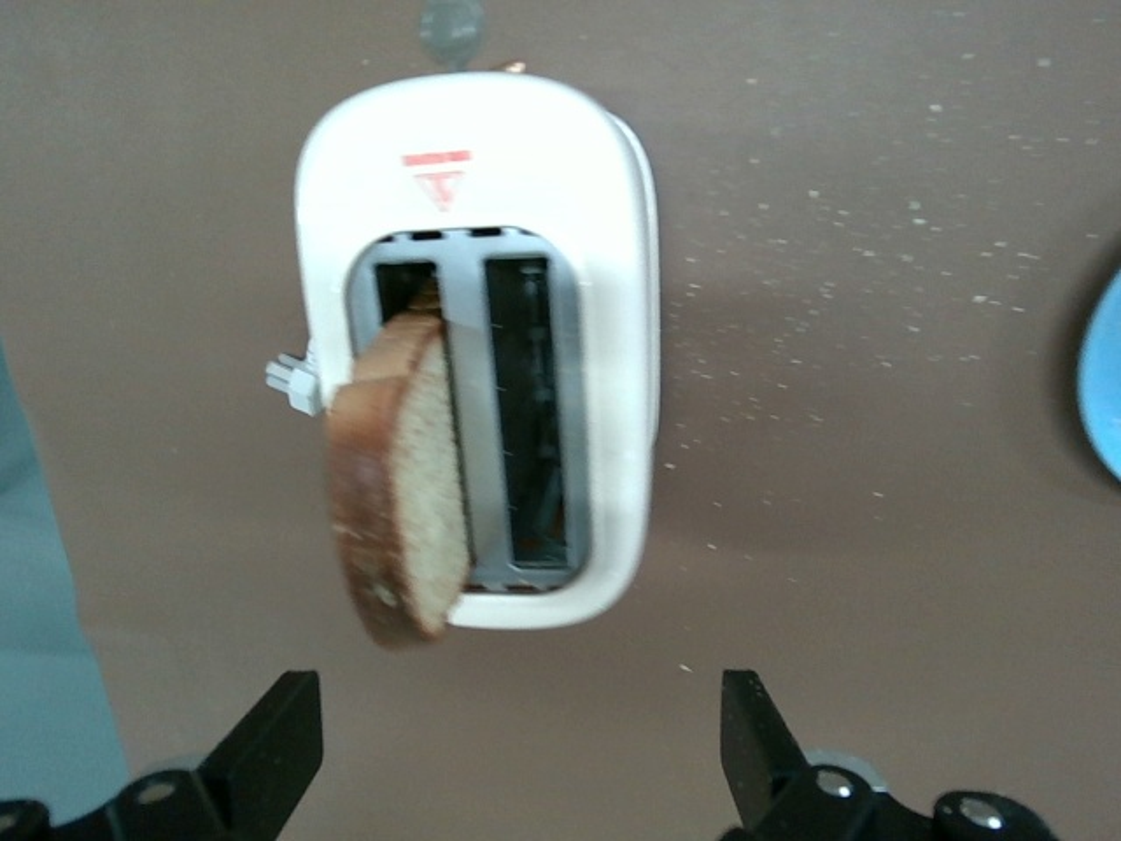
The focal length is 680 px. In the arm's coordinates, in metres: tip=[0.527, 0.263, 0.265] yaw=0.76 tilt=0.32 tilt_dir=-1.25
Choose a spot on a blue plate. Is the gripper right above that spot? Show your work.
Blue plate: pixel (1092, 398)
Going straight down, the gripper lands at: (578, 482)
Gap right in the image ≈ 0.265 m
Gap up in the image ≈ -0.007 m (measured in the arm's xy plane; from this camera angle, the point appears above the landing spot)
Image right, in the arm's axes = (cos(yaw), sin(yaw)) = (cos(0.76), sin(0.76)) = (0.725, 0.689)
Image up, in the arm's axes = (-sin(yaw), cos(yaw)) = (-0.689, 0.725)
Move = gap right · image right + gap up · image up = 0.265 · (0.725, 0.689) + (-0.007) · (-0.689, 0.725) = (0.197, 0.178) m
Target = tip + move = (0.527, 0.263) + (0.197, 0.178) = (0.724, 0.441) m
Length of the move = √(0.197² + 0.178²) = 0.266 m
Lined up (within 0.02 m)? 0.266 ≥ 0.02, so no
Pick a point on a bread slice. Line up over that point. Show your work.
Bread slice: pixel (398, 517)
Going straight down, the gripper lands at: (578, 482)
Gap right in the image ≈ -0.045 m
Gap up in the image ≈ 0.019 m (measured in the arm's xy plane; from this camera angle, the point appears below the landing spot)
Image right, in the arm's axes = (cos(yaw), sin(yaw)) = (cos(0.76), sin(0.76)) = (0.725, 0.689)
Image up, in the arm's axes = (-sin(yaw), cos(yaw)) = (-0.689, 0.725)
Move = gap right · image right + gap up · image up = -0.045 · (0.725, 0.689) + 0.019 · (-0.689, 0.725) = (-0.046, -0.017) m
Target = tip + move = (0.527, 0.263) + (-0.046, -0.017) = (0.481, 0.246) m
Length of the move = √((-0.046)² + (-0.017)²) = 0.049 m
Lined up before moving (within 0.02 m)? 0.049 ≥ 0.02, so no
